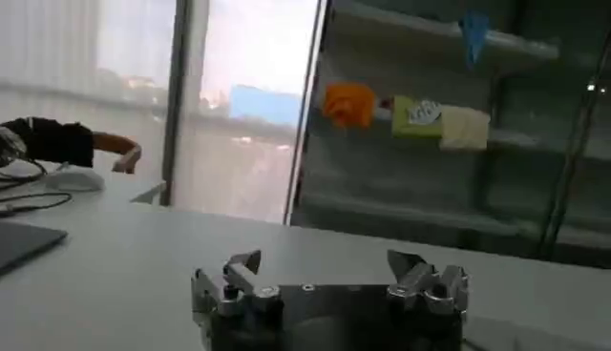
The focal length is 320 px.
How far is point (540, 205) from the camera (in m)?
1.577
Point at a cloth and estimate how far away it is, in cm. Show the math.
Position in the image: (465, 121)
Opposite edges: (464, 148), (465, 108)
Span in the image = sqrt((465 - 464)^2 + (148 - 108)^2) = 40 px
Real span: about 15.1 cm
Depth = focal length * real span / span in the image = 320 * 15.1 / 40 = 120.8 cm
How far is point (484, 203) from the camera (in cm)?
156.7
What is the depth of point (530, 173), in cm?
152.3
